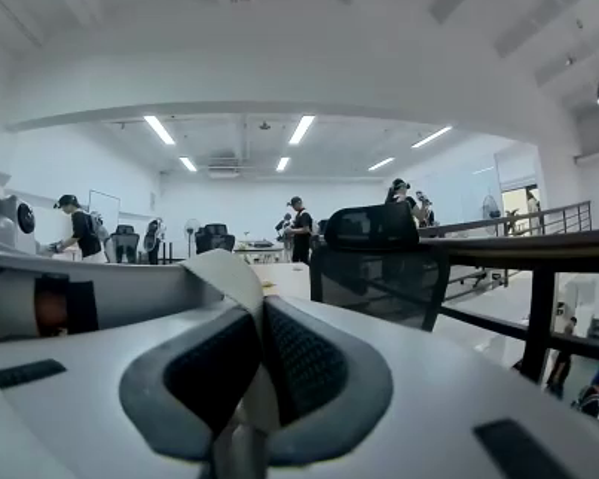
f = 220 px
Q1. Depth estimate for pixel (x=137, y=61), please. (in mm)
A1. 1336 millimetres.

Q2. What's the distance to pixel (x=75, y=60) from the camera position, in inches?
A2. 44.8 inches.

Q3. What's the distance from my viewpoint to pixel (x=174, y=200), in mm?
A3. 4872 millimetres.

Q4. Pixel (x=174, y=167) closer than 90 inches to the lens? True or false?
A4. False.

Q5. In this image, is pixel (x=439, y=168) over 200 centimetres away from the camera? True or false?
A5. True.

